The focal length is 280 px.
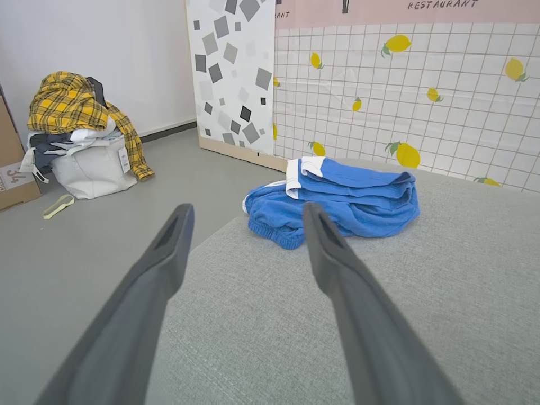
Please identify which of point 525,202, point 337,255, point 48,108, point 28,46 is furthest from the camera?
point 28,46

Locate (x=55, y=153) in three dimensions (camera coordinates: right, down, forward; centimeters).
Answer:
(-86.0, -19.6, 99.6)

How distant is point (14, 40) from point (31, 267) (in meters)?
1.07

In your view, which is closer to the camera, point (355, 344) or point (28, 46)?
point (355, 344)

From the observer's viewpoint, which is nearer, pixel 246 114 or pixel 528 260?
pixel 528 260

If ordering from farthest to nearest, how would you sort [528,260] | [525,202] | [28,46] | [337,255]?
[28,46], [525,202], [528,260], [337,255]

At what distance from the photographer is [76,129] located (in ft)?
3.10

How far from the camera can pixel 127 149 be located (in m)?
1.22

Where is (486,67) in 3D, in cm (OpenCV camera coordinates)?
(59.9, -37.7, 80.1)

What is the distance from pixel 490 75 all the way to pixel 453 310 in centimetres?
82.9

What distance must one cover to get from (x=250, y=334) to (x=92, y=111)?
108.7 centimetres

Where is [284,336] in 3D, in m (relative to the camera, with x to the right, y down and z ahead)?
(0.013, 0.122, 0.258)

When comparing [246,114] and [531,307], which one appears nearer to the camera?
[531,307]

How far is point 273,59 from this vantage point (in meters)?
1.13

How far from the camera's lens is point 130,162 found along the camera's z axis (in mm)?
1251

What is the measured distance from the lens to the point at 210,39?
1.25 metres

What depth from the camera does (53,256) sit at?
0.86m

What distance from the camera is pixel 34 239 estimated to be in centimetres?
92.5

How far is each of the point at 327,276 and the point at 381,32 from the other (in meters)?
1.04

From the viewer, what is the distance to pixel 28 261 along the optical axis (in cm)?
83.0

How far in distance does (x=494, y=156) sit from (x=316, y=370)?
950 millimetres

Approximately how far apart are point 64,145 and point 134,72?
0.81 meters

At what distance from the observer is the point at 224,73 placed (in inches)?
50.97
